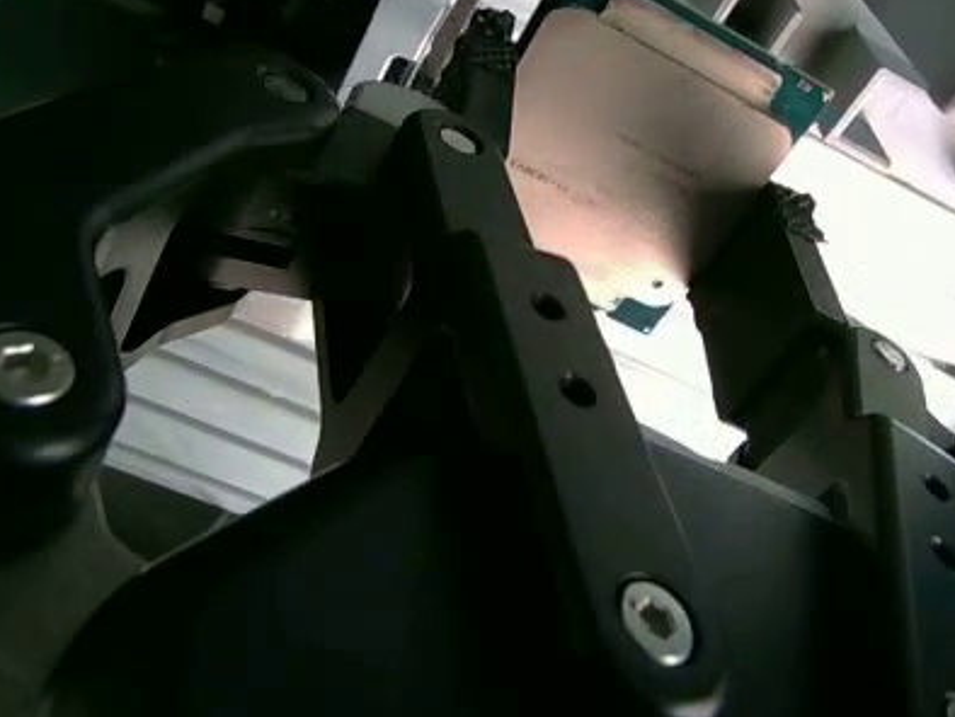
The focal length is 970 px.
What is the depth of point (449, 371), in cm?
8.6
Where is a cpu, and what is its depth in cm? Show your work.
Position in the image: (655, 161)
Endpoints: (513, 76), (742, 213)
Span in the image = sqrt((742 - 513)**2 + (213 - 76)**2) = 267 px
Real span ~ 4.1 cm
Distance = focal length * real span / span in the image = 970 * 4.1 / 267 = 14.9 cm
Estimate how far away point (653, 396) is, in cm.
52.8
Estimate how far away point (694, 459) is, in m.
0.089
